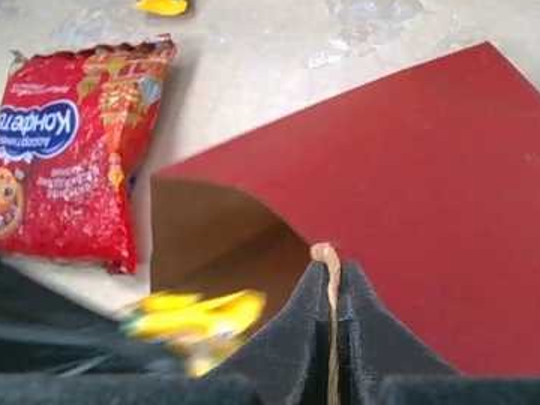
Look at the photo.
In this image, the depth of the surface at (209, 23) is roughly 0.618 metres.
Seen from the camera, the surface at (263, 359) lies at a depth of 0.086 metres.
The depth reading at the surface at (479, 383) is 0.033 metres.
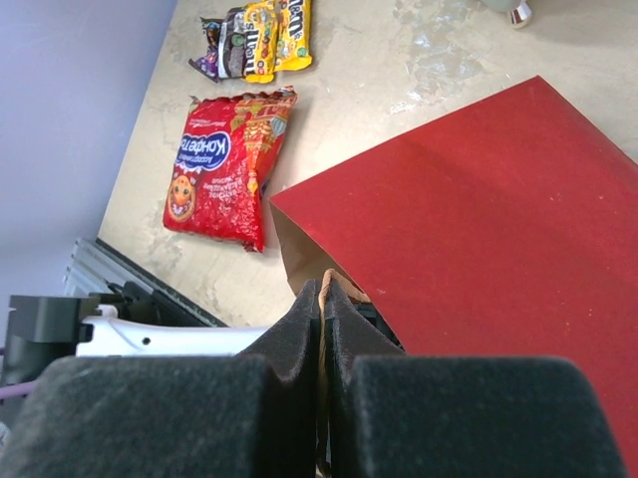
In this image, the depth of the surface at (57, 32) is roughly 0.646 metres.
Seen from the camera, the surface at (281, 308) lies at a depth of 0.550 metres.
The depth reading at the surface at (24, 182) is 0.682 metres.
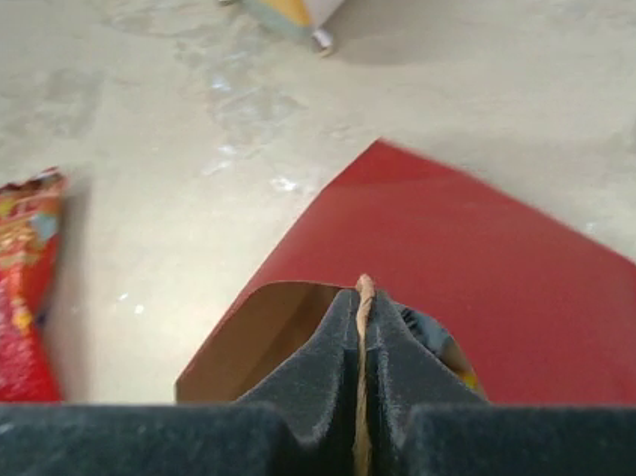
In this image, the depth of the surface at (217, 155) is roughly 0.589 metres.
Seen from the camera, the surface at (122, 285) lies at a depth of 0.587 metres.
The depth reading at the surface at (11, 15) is 0.713 metres.
